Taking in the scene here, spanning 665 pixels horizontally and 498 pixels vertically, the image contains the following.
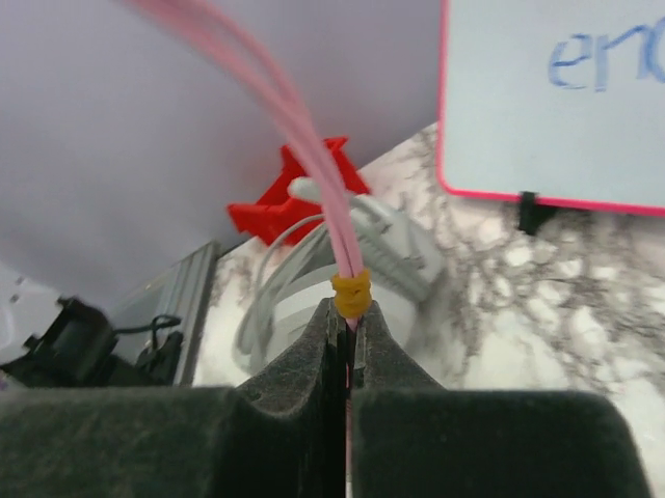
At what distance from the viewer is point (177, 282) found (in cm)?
70.7

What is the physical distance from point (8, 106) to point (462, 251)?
1.941ft

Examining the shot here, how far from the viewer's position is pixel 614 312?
0.269 metres

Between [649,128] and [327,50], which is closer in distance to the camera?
[649,128]

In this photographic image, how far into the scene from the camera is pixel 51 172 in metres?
0.655

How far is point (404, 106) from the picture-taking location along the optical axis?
24.54 inches

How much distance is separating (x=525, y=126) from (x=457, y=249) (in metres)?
0.117

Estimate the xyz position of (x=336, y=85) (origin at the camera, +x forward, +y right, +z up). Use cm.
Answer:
(60.3, 0.6, 21.8)

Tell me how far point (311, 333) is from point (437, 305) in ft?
0.890

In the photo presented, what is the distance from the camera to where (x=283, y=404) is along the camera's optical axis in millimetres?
68

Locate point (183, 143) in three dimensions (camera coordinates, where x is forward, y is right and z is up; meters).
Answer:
(0.641, -0.204, 0.146)

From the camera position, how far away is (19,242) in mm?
715

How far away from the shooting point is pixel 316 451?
5.8 cm

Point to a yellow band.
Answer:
[351, 294]

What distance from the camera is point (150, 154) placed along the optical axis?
647 millimetres

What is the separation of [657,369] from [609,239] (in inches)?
4.17

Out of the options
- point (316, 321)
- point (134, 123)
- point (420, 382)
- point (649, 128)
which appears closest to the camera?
point (420, 382)

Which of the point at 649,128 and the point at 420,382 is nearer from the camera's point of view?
the point at 420,382

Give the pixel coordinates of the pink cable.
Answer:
[310,156]
